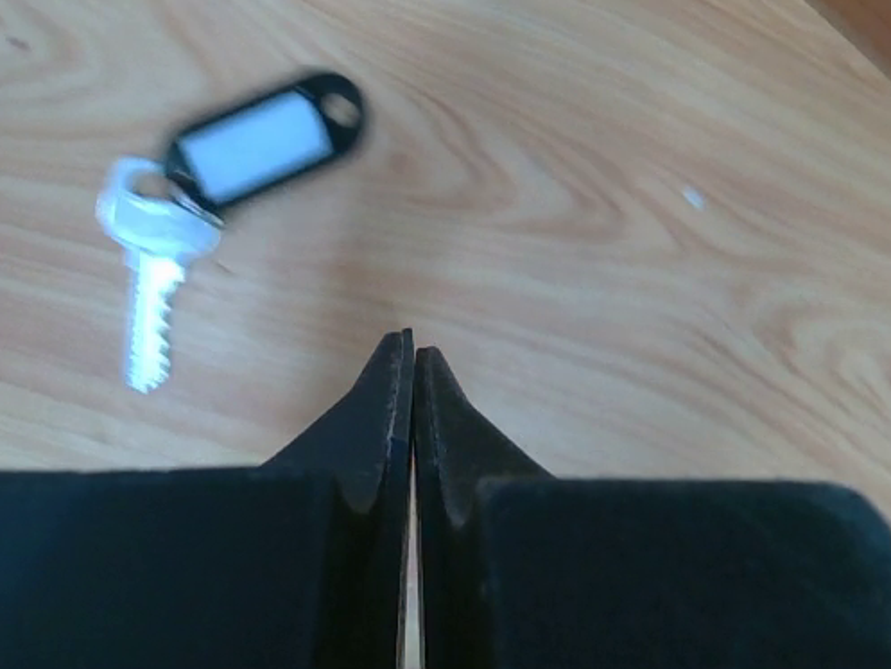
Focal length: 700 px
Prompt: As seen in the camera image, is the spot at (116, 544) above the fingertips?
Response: Nope.

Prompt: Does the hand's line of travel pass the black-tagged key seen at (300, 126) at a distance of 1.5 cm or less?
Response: Nope.

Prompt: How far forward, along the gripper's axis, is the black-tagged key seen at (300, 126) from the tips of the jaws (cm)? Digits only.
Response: 4.6

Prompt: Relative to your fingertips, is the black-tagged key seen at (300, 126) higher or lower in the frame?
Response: Higher.

